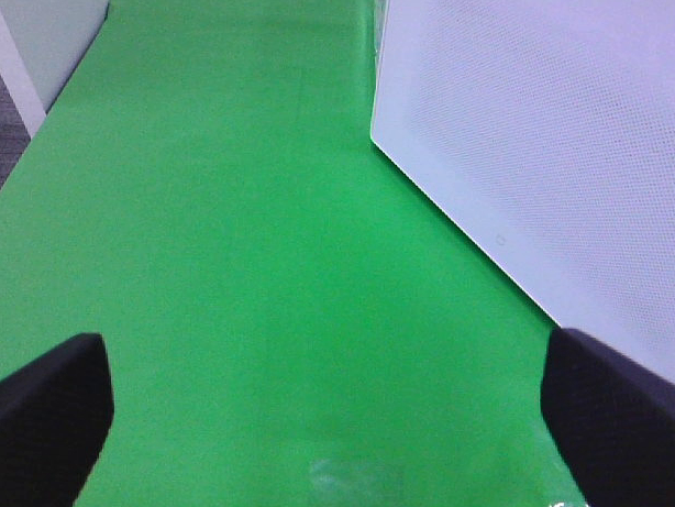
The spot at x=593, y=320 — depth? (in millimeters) approximately 377 mm
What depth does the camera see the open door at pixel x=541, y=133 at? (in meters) approximately 0.345 m
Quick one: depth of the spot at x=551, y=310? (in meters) approximately 0.409 m
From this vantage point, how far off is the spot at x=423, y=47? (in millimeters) approximately 412 mm
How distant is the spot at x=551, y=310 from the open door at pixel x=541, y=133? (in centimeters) approximately 13.7 cm
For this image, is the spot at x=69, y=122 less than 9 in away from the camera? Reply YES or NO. NO
